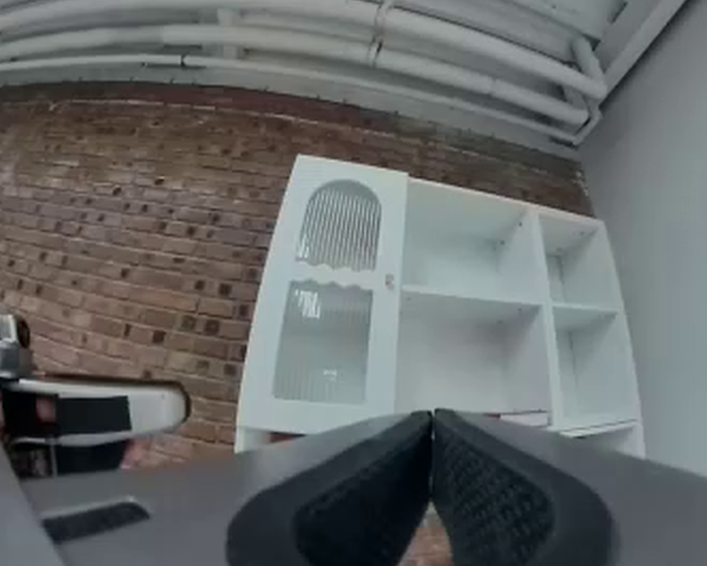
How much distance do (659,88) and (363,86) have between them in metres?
1.320

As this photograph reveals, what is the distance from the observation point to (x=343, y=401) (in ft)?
2.130

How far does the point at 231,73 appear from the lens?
133.1 cm

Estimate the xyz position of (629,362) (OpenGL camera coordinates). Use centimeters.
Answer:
(77.6, -25.6, -70.0)

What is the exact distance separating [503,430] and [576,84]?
1.473 m

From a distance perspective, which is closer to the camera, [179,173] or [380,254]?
[380,254]

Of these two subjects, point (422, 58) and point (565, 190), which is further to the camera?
point (565, 190)

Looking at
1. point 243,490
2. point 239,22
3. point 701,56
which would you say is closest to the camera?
point 243,490

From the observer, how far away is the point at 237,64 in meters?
1.238

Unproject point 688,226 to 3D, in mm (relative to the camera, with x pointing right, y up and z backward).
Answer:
(1183, 182, -740)

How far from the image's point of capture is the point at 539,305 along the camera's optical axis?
75.2 centimetres

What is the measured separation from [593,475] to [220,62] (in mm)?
1681

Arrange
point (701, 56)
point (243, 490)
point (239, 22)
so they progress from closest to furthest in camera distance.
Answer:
point (243, 490), point (701, 56), point (239, 22)

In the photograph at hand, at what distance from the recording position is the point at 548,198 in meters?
1.278

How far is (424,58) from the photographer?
1.073 m

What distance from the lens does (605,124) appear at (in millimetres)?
1171

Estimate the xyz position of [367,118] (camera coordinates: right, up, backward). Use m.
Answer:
(0.038, 0.742, -1.345)

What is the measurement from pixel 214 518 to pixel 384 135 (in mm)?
1447

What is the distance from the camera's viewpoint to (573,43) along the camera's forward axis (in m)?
1.083

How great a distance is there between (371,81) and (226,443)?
1415mm

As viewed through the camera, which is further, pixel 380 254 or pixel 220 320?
pixel 220 320

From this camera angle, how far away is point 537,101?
107.6cm

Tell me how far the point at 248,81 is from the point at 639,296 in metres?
1.989
